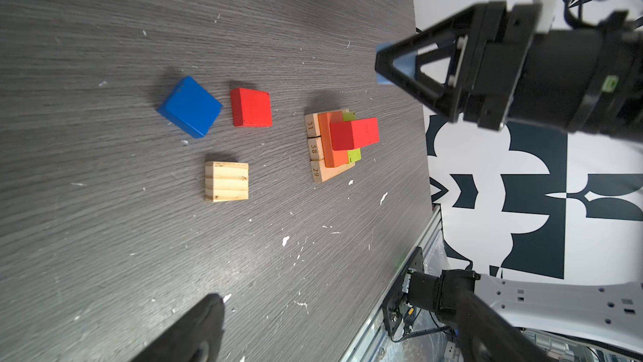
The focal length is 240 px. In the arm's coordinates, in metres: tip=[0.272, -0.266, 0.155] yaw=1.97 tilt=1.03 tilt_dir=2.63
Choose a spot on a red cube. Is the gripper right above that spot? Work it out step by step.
Red cube: at (250, 102)
Going straight down, the gripper lands at: (183, 254)
Offset right in the image ≈ 0.041 m
Offset up in the image ≈ 0.114 m
Image right, in the arm's axes = (cos(yaw), sin(yaw)) = (cos(1.97), sin(1.97)) = (-0.389, 0.921)
Image up, in the arm's axes = (-sin(yaw), cos(yaw)) = (-0.921, -0.389)
Move = offset right · image right + offset up · image up = 0.041 · (-0.389, 0.921) + 0.114 · (-0.921, -0.389) = (-0.121, -0.007) m
Goal = tip + move = (0.272, -0.266) + (-0.121, -0.007) = (0.151, -0.273) m
Length of the move = √((-0.121)² + (-0.007)²) = 0.121 m
Lined up (within 0.02 m)? 0.121 ≥ 0.02, so no
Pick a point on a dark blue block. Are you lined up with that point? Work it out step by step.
Dark blue block: at (190, 106)
Going straight down, the gripper lands at: (183, 254)
Offset right in the image ≈ -0.006 m (as if seen from straight overhead; perspective puts the point's pixel right of the landing spot)
Offset up in the image ≈ 0.099 m
Image right, in the arm's axes = (cos(yaw), sin(yaw)) = (cos(1.97), sin(1.97)) = (-0.389, 0.921)
Image up, in the arm's axes = (-sin(yaw), cos(yaw)) = (-0.921, -0.389)
Move = offset right · image right + offset up · image up = -0.006 · (-0.389, 0.921) + 0.099 · (-0.921, -0.389) = (-0.089, -0.044) m
Goal = tip + move = (0.272, -0.266) + (-0.089, -0.044) = (0.183, -0.310) m
Length of the move = √((-0.089)² + (-0.044)²) = 0.099 m
Lined up (within 0.02 m)? 0.099 ≥ 0.02, so no
